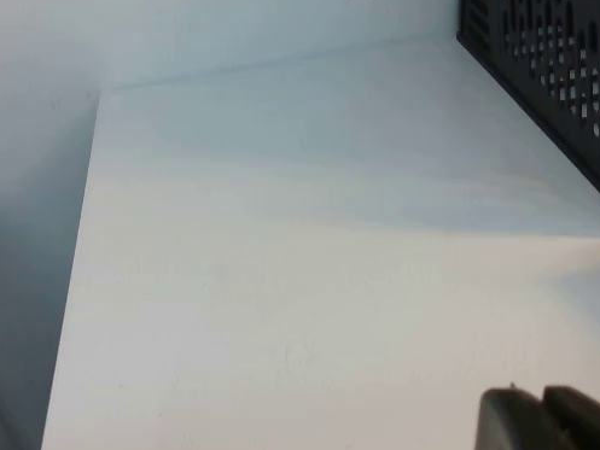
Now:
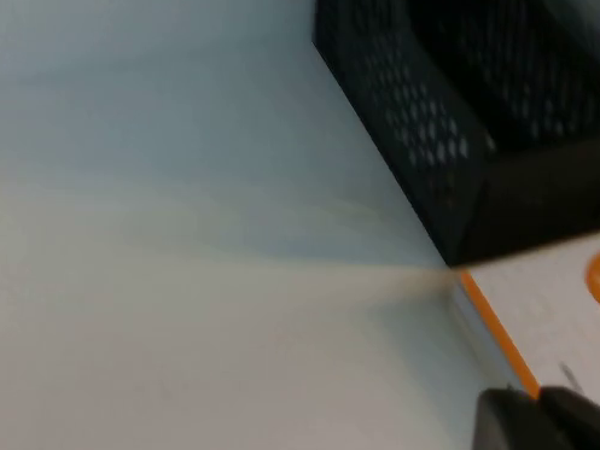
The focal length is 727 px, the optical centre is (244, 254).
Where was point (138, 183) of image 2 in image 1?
[268, 160]
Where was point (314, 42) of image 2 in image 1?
[459, 43]
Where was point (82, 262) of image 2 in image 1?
[206, 223]
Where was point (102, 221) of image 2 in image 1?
[228, 190]
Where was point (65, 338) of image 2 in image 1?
[183, 287]
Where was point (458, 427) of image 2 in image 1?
out of view
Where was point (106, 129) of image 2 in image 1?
[239, 117]
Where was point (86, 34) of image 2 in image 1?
[225, 30]
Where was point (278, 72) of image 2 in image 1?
[420, 68]
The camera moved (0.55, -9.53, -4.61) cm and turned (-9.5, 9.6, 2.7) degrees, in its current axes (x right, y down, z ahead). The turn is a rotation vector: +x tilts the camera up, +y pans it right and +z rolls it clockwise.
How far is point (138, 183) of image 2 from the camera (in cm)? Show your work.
In image 1: (268, 160)
Lens distortion: small
Corrected for the turn = (268, 160) rotated by (9.5, -9.6, -2.7) degrees = (136, 34)
Shift in y = 34 - 183 = -149 px
Pixels from centre = 34 - 254 = -220 px
Depth = (focal length * move down - pixels from centre * move ahead) / shift = (727 * (-9.53) - (-220) * (-4.61)) / (-149) = (-6928.31 - 1014.2) / (-149) = -7942.51 / (-149) = 53.3 cm
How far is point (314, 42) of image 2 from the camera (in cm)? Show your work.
In image 1: (459, 43)
Lens distortion: small
Corrected for the turn = (459, 43) rotated by (9.5, -9.6, -2.7) degrees = (328, -93)
Shift in y = -93 - 42 = -135 px
Pixels from centre = -93 - 254 = -347 px
Depth = (focal length * move down - pixels from centre * move ahead) / shift = (727 * (-9.53) - (-347) * (-4.61)) / (-135) = (-6928.31 - 1599.67) / (-135) = -8527.98 / (-135) = 63.2 cm
